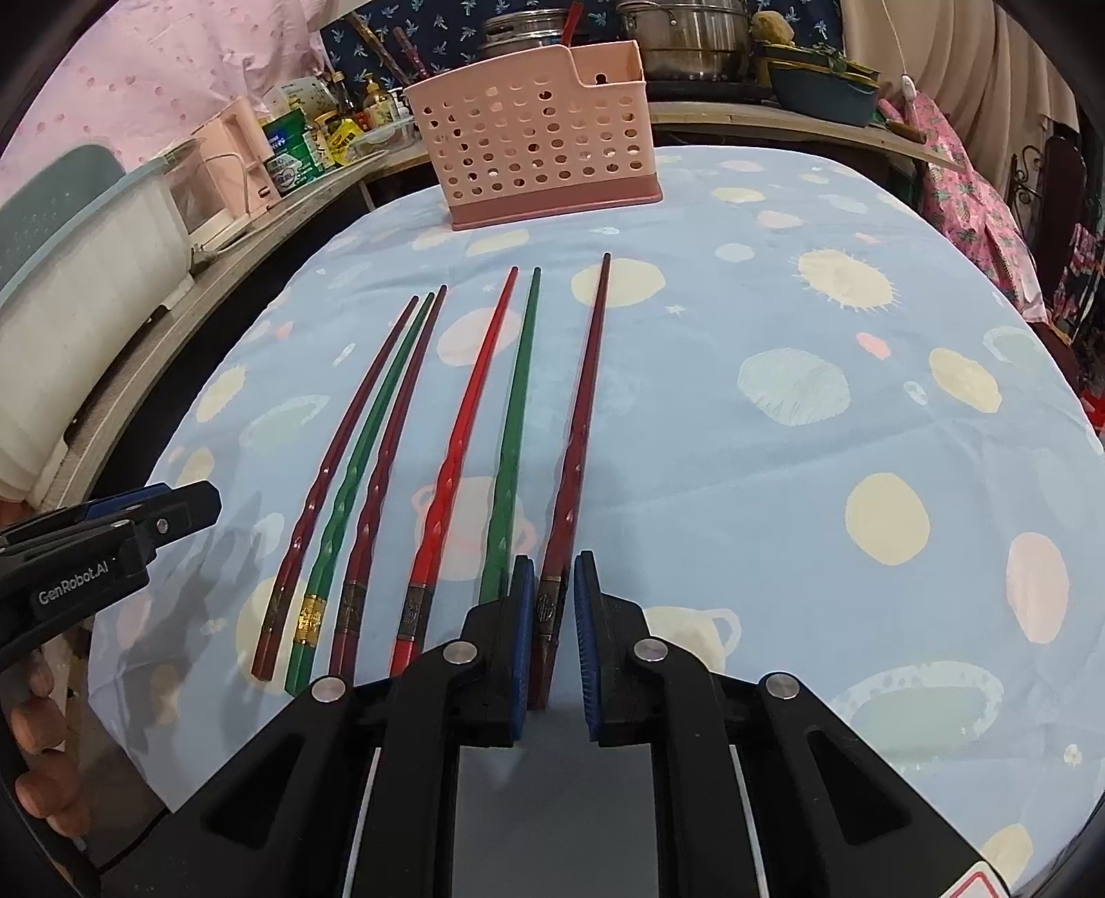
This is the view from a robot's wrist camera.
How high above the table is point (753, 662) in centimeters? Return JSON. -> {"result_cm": 0.0}
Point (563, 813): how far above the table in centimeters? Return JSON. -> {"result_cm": 0.0}
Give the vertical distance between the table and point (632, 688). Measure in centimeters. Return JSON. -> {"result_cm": 4.0}
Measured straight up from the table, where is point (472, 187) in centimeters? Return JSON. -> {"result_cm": 3.5}
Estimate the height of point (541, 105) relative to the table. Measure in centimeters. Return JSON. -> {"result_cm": 9.4}
